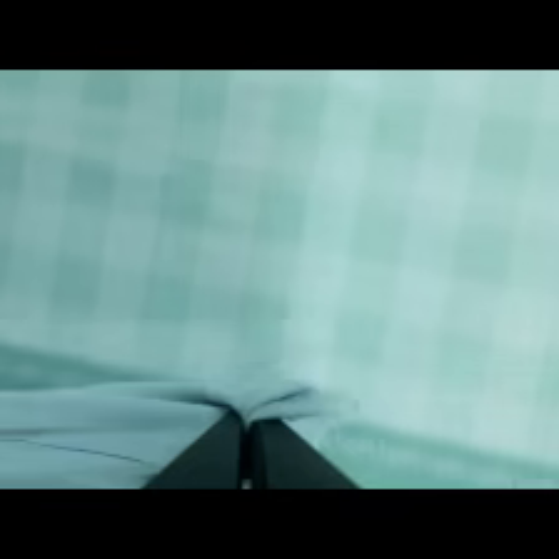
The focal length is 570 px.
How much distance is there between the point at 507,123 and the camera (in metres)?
0.444

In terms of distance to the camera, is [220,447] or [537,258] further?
[537,258]

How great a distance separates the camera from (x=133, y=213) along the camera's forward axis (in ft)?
1.559

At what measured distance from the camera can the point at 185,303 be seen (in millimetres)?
472

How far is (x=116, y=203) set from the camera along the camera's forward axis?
1.562 feet

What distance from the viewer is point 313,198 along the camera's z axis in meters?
0.460

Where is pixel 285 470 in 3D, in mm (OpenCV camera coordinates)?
(11, 39, 141)

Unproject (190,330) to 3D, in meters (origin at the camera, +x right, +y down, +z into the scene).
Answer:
(-0.042, 0.016, 0.472)

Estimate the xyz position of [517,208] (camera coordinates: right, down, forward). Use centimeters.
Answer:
(21.3, -8.0, 44.5)

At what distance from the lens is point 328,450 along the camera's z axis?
1.517 feet

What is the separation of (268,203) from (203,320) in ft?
0.359

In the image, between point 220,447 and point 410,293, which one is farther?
point 410,293

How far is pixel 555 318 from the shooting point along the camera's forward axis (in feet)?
1.457

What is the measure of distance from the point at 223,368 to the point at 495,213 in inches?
9.72

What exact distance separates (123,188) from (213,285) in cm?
11.1

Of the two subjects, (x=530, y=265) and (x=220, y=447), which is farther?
(x=530, y=265)

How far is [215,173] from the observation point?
1.533 feet

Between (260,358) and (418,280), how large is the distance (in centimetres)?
14.0

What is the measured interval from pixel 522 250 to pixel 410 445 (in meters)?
0.175

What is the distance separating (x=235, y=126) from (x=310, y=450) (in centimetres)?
36.2

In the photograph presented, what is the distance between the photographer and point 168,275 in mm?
473
